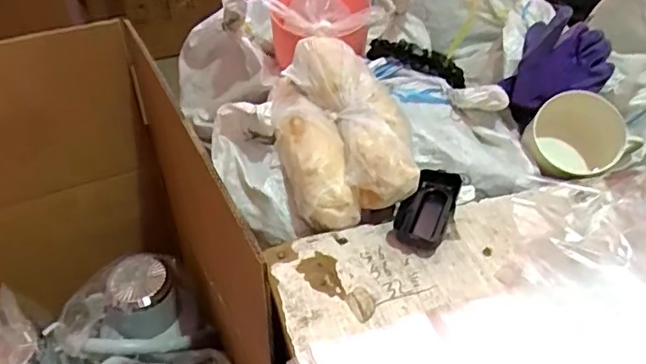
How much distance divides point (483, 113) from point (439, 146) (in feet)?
0.31

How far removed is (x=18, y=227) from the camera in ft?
3.13

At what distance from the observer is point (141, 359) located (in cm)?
77.6

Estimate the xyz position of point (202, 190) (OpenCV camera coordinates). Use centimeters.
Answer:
(-16.4, 1.1, 77.2)

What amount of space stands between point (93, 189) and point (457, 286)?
2.187ft

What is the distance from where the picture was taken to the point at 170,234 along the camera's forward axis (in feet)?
3.53

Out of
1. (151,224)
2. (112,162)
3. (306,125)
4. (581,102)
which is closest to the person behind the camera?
(306,125)

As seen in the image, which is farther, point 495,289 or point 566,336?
point 495,289

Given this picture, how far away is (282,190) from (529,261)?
267mm

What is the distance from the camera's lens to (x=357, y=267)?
0.56 metres

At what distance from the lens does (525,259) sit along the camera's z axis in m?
0.56

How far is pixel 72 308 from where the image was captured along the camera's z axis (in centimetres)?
80.3

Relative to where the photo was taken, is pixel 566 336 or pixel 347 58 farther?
pixel 347 58

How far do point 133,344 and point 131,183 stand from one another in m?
0.32

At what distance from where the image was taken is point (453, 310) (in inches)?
20.78

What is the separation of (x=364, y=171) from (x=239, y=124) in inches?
6.31

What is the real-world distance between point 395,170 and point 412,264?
9.6cm

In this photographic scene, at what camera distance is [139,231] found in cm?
105.2

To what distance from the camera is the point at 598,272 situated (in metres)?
0.54

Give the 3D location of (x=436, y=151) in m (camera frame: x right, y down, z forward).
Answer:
(0.131, -0.036, 0.656)

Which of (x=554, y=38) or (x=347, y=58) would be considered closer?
(x=347, y=58)

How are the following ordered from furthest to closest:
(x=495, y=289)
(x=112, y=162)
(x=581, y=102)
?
(x=112, y=162)
(x=581, y=102)
(x=495, y=289)

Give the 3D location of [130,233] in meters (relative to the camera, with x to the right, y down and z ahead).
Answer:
(-0.356, 0.095, 1.050)
